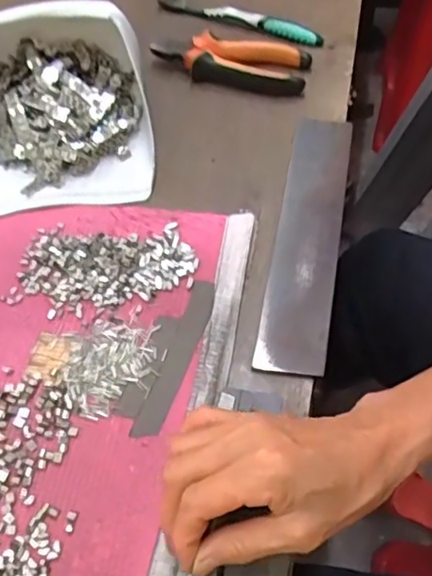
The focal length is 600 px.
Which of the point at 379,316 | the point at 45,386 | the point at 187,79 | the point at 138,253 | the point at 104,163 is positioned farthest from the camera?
the point at 379,316

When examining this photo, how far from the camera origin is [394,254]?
0.641 m

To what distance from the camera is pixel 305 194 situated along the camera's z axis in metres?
0.488

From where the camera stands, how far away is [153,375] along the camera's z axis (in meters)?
0.406

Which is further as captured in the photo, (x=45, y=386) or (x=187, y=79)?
(x=187, y=79)

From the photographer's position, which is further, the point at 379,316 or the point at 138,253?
the point at 379,316

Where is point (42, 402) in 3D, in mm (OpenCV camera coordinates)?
(-115, 76, 397)

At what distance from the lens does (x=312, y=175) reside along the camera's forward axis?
49.7cm

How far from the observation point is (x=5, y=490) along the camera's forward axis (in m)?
0.367

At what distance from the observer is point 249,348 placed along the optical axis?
16.61 inches

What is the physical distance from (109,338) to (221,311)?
3.21 inches

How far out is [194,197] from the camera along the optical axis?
516 millimetres

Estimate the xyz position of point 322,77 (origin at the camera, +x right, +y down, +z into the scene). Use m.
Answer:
(0.102, -0.201, 0.580)

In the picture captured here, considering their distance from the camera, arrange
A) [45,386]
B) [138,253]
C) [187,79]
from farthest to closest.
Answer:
[187,79] > [138,253] > [45,386]

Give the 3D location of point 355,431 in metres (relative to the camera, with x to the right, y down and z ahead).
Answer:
(0.074, 0.076, 0.314)

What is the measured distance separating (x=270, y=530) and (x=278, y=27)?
1.633 ft

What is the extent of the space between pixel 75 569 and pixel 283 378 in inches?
6.90

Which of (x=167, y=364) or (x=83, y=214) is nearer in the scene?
(x=167, y=364)

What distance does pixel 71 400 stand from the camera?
1.304 feet

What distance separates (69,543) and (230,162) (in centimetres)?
33.2

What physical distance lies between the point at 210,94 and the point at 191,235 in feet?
0.588

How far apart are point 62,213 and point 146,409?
0.625 ft

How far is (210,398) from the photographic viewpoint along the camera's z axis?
39.4 cm
